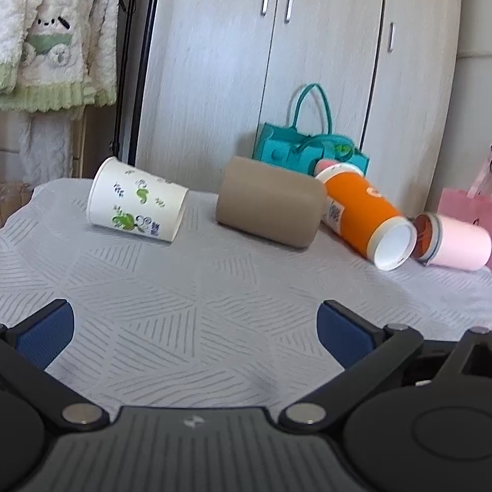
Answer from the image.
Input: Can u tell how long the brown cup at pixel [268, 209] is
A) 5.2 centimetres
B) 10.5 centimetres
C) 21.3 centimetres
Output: B
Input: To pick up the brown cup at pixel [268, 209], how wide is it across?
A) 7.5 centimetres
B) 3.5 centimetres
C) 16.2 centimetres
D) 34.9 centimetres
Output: A
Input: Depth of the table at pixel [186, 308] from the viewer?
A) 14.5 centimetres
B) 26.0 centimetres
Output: B
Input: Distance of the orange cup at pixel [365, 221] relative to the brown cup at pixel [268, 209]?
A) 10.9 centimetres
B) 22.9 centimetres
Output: A
